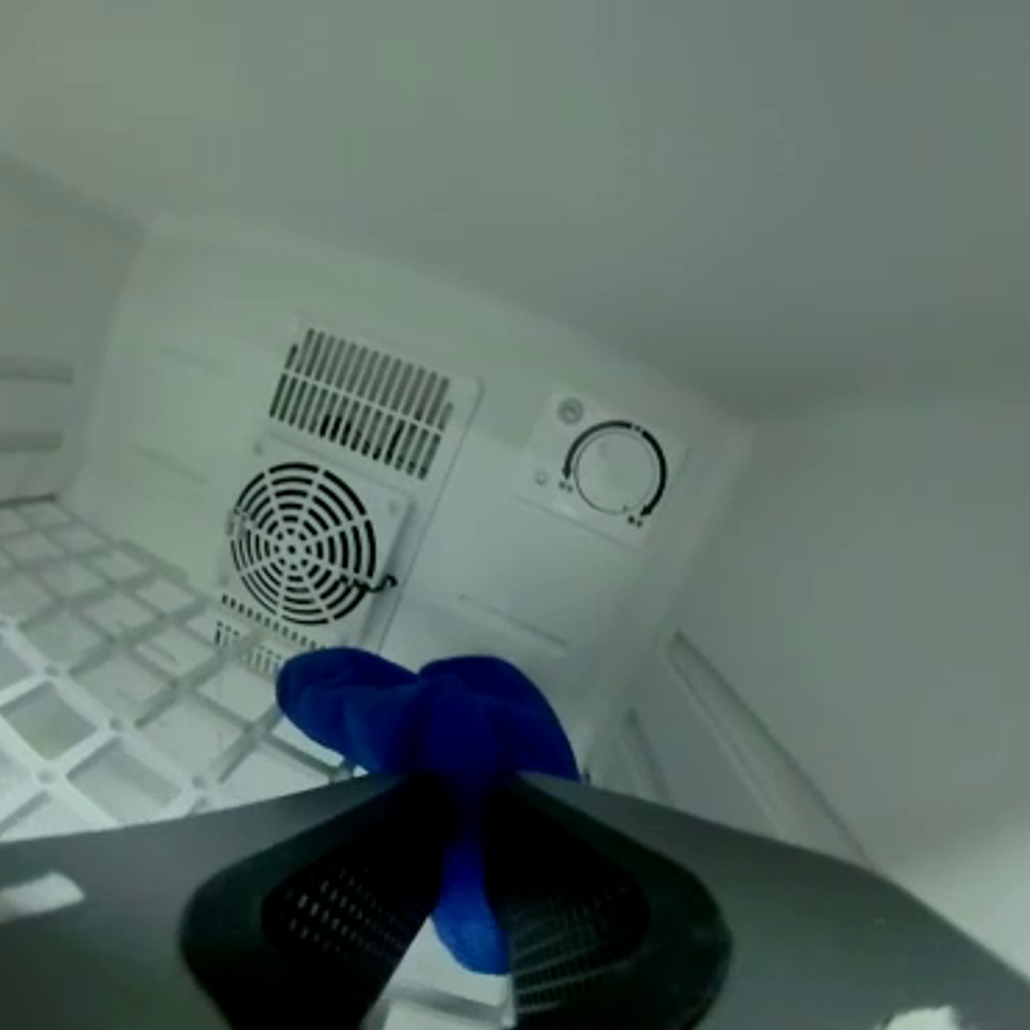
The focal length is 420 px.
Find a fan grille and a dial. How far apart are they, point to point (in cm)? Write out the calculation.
Fan grille: pixel (307, 541), depth ≈ 18.9 cm
Dial: pixel (611, 471), depth ≈ 17.7 cm
Gap across the image ≈ 14.1 cm
Depth gap = 18.9 - 17.7 = 1.2 cm
Distance = √(gap across the image² + depth gap²) = √(14.1² + 1.2²) = 14.2 cm
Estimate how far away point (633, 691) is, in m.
0.182
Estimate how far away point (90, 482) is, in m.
0.209
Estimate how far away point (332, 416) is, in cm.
18.9
